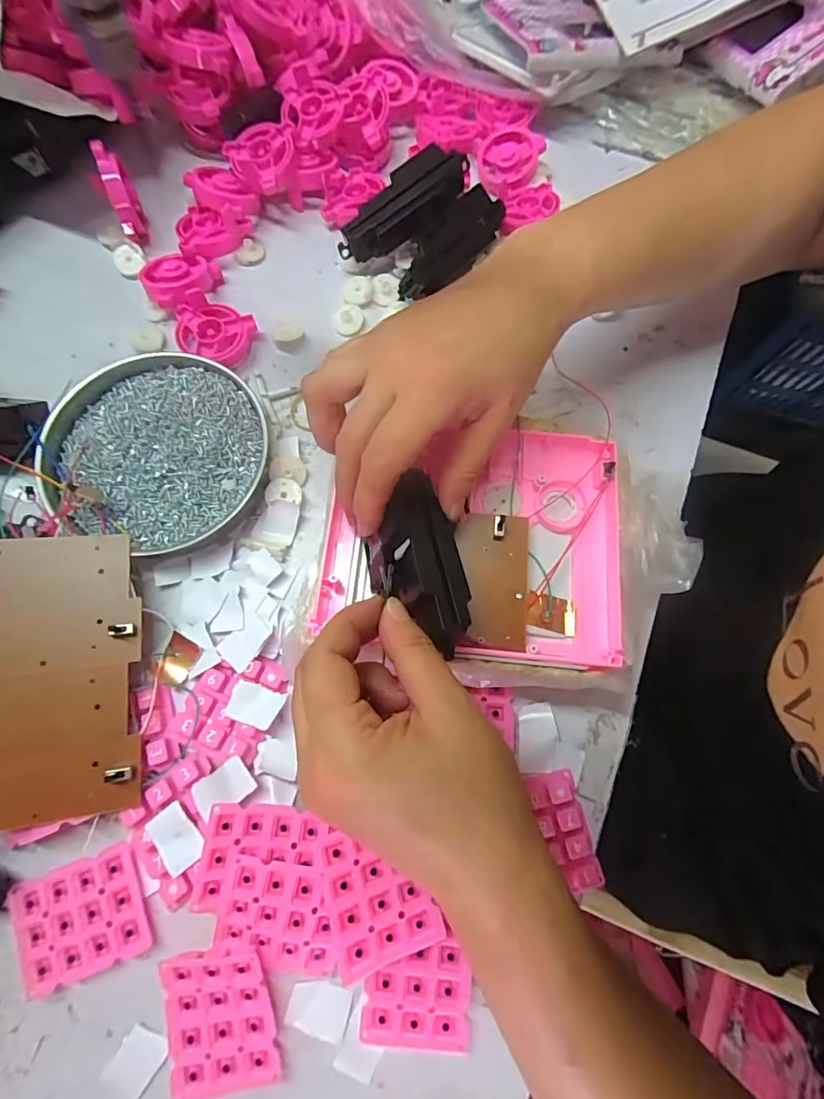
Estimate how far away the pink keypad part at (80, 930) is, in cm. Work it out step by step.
Edge pixels: (17, 947), (144, 896)
Real size ≈ 6.8 cm
Apparent size = √((144 - 17)² + (947 - 896)²) = 137 px
Focal length ≈ 480 px
Depth = focal length × real size / apparent size = 480 × 6.8 / 137 = 23.8 cm
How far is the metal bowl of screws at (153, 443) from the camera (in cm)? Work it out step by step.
Edge pixels: (35, 451), (270, 451)
Real size ≈ 15.1 cm
Apparent size = 270 - 35 = 235 px
Depth = focal length × real size / apparent size = 480 × 15.1 / 235 = 30.8 cm
